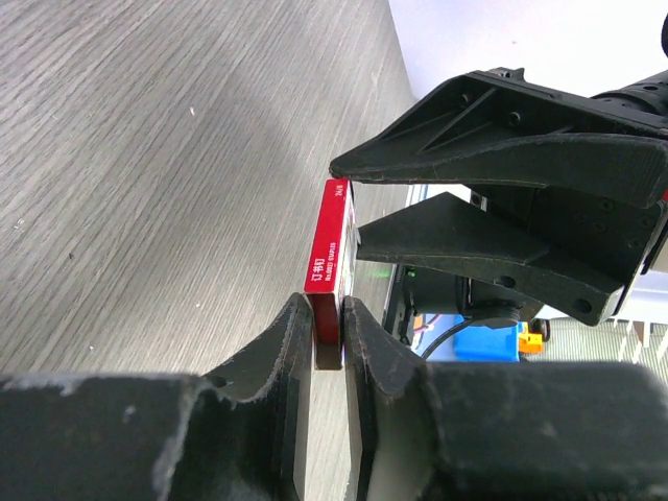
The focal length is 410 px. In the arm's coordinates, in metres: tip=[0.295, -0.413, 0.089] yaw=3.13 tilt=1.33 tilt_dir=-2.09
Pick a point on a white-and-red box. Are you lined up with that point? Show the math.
White-and-red box: at (330, 276)
Going straight down, the gripper lands at: (178, 303)
Offset right in the picture ≈ -0.016 m (as if seen from straight overhead; perspective puts the point's pixel right of the landing spot)
Offset up in the picture ≈ 0.008 m
Picture right, in the arm's axes = (cos(yaw), sin(yaw)) = (cos(3.13), sin(3.13)) = (-1.000, 0.012)
Picture up, in the arm's axes = (-sin(yaw), cos(yaw)) = (-0.012, -1.000)
Move = offset right * picture right + offset up * picture up = -0.016 * (-1.000, 0.012) + 0.008 * (-0.012, -1.000) = (0.016, -0.008) m
New position = tip + move = (0.295, -0.413) + (0.016, -0.008) = (0.311, -0.421) m
Length of the move = sqrt(0.016^2 + (-0.008)^2) = 0.018 m
Lined up (within 0.02 m)? 0.018 < 0.02, so yes
